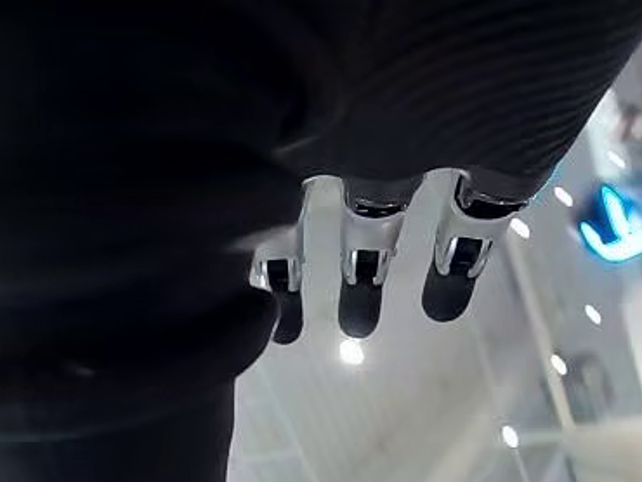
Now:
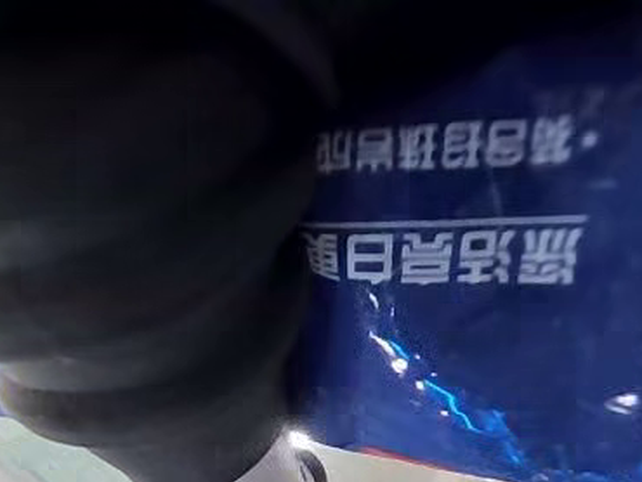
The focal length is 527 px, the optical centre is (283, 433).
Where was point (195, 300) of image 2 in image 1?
moved
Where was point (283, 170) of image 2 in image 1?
moved
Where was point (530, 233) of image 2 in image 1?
out of view
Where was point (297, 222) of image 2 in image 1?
moved
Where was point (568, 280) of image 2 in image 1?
out of view
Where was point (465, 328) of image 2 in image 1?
out of view
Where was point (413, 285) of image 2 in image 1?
out of view
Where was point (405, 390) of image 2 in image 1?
out of view
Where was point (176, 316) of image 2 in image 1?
moved
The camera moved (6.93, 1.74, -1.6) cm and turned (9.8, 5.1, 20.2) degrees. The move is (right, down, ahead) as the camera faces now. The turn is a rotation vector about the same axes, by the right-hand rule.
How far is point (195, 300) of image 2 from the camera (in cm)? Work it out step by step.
Same point in image 1: it moved, so can't triangulate
Depth ≈ 6.4 cm
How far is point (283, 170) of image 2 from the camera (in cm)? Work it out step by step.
Same point in image 1: it moved, so can't triangulate
Depth ≈ 6.5 cm
